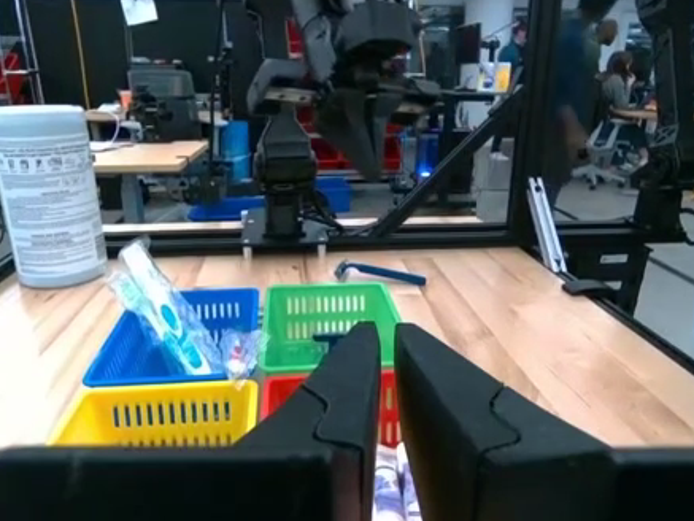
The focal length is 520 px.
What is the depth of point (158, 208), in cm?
329.1
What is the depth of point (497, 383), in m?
0.077
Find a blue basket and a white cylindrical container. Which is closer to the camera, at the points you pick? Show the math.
Blue basket: pixel (131, 364), depth ≈ 38.8 cm
White cylindrical container: pixel (38, 137), depth ≈ 57.3 cm
Comparison: 38.8 < 57.3
Answer: blue basket
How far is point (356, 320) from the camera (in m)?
0.495
